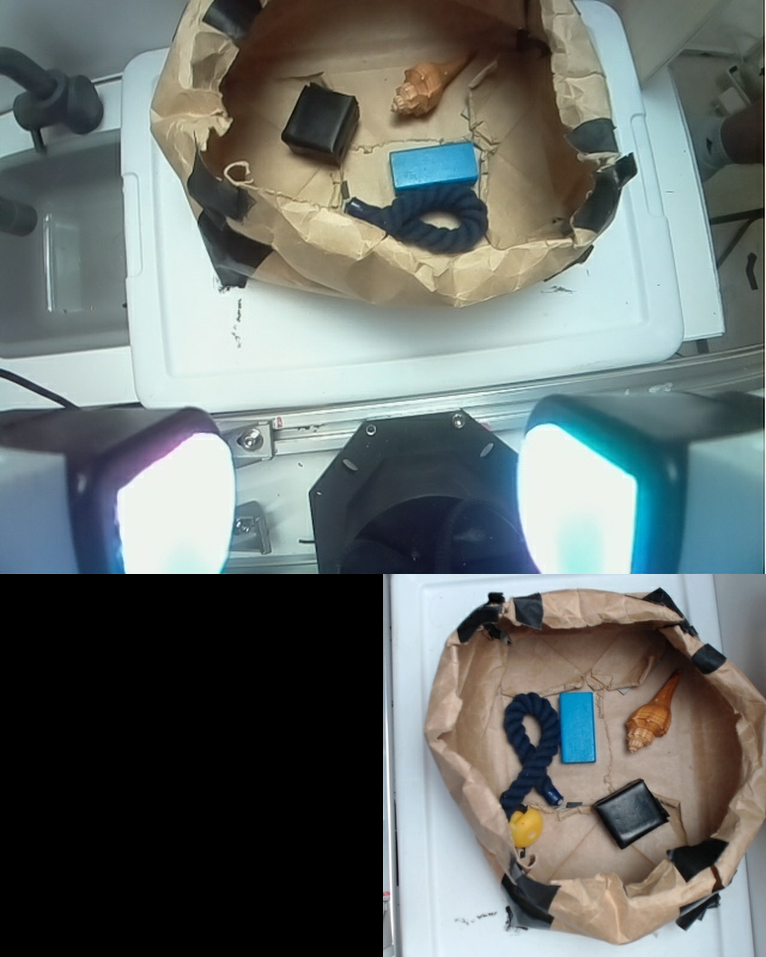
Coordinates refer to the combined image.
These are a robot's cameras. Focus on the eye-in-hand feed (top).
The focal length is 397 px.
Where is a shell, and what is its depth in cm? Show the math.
Pixel: (426, 86)
Edge pixels: (412, 68), (443, 91)
Apparent size = √((443 - 412)² + (91 - 68)²) = 39 px
Real size ≈ 2.8 cm
Distance = focal length × real size / apparent size = 397 × 2.8 / 39 = 28.5 cm
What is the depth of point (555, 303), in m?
0.287
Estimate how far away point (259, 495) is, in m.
0.285
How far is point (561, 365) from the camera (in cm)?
28.3
